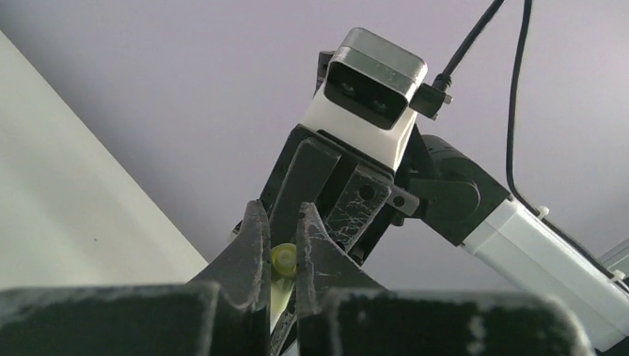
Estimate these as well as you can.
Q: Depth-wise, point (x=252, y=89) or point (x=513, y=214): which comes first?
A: Point (x=513, y=214).
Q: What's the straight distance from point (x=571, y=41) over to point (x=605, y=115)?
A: About 5 inches.
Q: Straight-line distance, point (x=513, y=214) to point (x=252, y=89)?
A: About 19 inches.
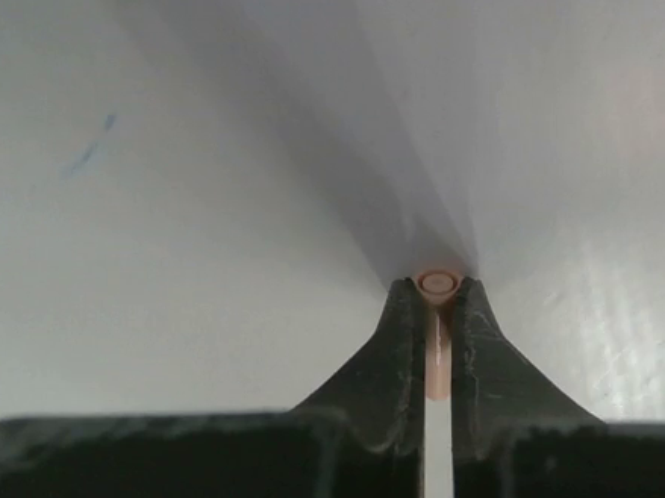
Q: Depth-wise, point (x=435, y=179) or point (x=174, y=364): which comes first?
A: Point (x=435, y=179).
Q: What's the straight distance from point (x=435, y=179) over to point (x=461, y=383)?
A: About 2 inches.
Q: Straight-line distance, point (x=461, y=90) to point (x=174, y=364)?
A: About 4 inches.
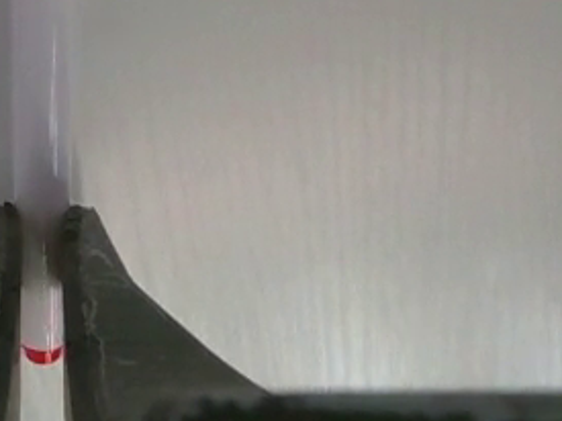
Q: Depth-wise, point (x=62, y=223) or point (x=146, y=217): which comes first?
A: Point (x=62, y=223).
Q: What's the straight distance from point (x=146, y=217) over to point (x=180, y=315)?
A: About 1 inch.
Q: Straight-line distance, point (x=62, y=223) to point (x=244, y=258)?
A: About 2 inches.
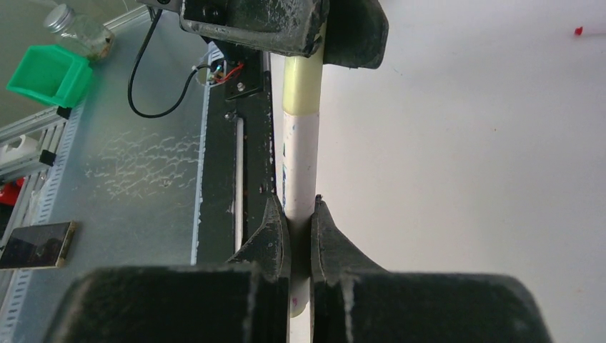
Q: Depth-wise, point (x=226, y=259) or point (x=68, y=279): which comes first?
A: Point (x=226, y=259).
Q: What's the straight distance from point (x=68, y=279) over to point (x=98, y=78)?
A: About 18 inches.
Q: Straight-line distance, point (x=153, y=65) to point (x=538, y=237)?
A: About 29 inches.
